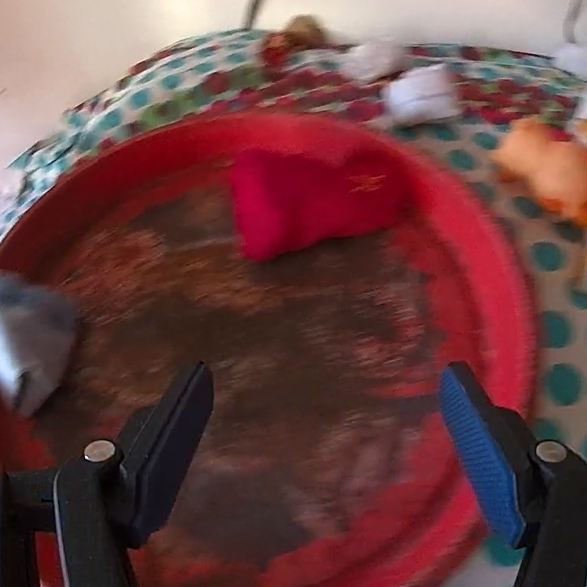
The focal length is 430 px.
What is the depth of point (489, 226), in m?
0.214
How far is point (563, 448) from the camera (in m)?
0.071
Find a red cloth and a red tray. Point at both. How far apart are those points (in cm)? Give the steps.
Red cloth: pixel (295, 202), depth ~ 22.8 cm
Red tray: pixel (325, 502), depth ~ 16.6 cm
Offset across the image ~ 13.9 cm
Depth offset = 22.8 - 16.6 = 6.2 cm
Distance = sqrt(offset across the image**2 + depth offset**2) = sqrt(13.9**2 + 6.2**2) = 15.2 cm
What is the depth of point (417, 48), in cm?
43.6
